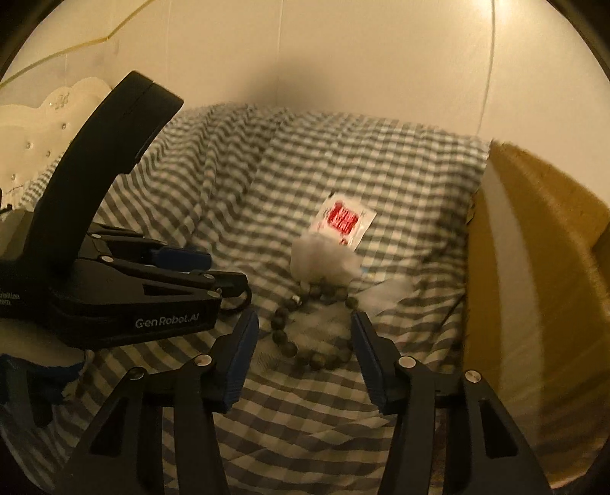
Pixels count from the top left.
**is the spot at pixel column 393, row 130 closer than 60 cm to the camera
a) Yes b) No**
a

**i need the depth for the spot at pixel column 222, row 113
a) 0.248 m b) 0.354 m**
b

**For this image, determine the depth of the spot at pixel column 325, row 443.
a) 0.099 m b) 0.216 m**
a

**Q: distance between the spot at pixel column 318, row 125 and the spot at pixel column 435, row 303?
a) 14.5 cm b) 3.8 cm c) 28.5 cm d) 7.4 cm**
c

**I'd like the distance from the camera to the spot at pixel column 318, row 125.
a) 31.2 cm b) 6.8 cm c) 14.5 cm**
a

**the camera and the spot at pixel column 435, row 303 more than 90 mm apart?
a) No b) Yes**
b

